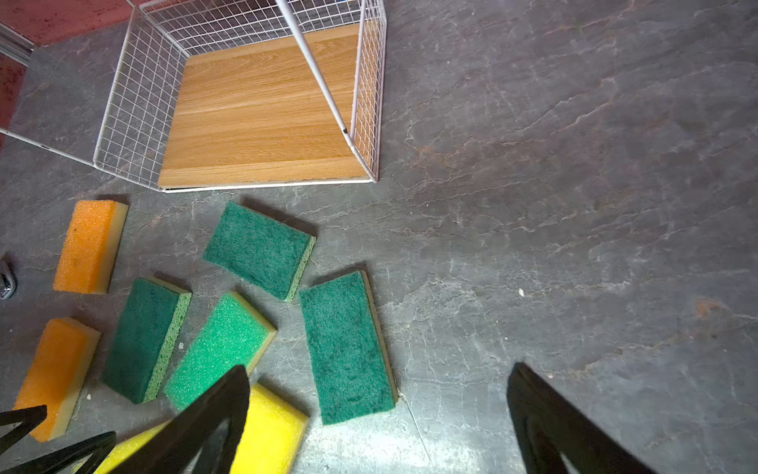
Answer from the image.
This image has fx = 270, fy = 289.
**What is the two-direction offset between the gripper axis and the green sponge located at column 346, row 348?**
Left by 2.3 cm and down by 11.4 cm.

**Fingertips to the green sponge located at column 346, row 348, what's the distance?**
16.1 cm.

